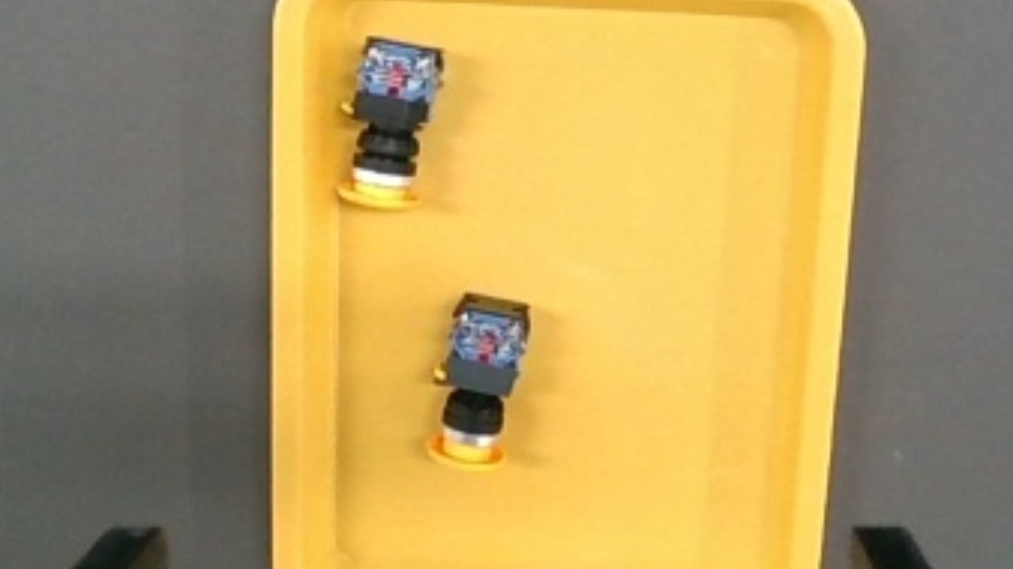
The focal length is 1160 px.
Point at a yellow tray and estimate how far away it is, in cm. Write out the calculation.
Position in the image: (636, 142)
Edges: (274, 286), (839, 316)
Apparent span = sqrt((839 - 274)**2 + (316 - 286)**2) = 566 px
Real span ~ 26.4 cm
Distance = focal length * real span / apparent span = 1160 * 26.4 / 566 = 54.1 cm
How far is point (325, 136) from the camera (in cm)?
54.5
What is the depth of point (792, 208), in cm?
55.5
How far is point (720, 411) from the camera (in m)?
0.575
